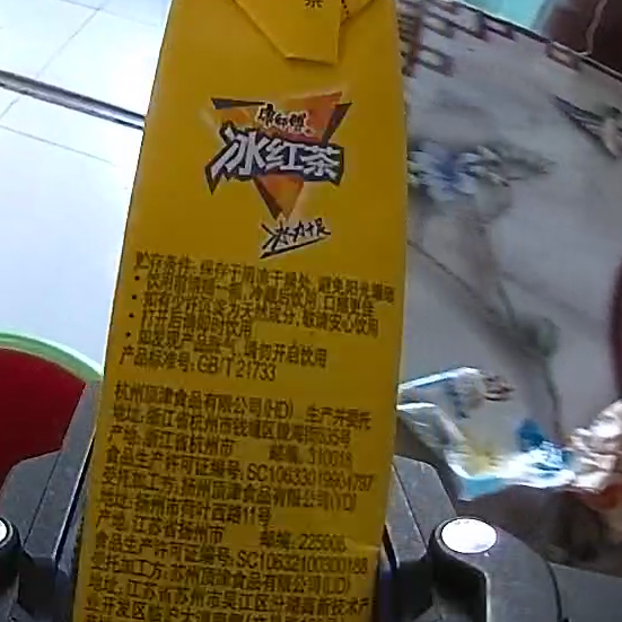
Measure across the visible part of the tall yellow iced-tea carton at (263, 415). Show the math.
Actual span ≈ 3.6 cm
Endpoints: (99, 395), (392, 432)
Span in pixels = sqrt((392 - 99)^2 + (432 - 395)^2) = 295 px
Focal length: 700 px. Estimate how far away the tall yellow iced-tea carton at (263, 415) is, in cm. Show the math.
Depth = focal length * actual span / span in pixels = 700 * 3.6 / 295 = 8.5 cm
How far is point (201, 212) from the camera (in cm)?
8.9
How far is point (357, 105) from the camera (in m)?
0.098
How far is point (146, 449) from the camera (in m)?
0.078
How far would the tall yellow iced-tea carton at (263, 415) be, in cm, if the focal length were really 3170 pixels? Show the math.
Depth = focal length * actual span / span in pixels = 3170 * 3.6 / 295 = 38.7 cm
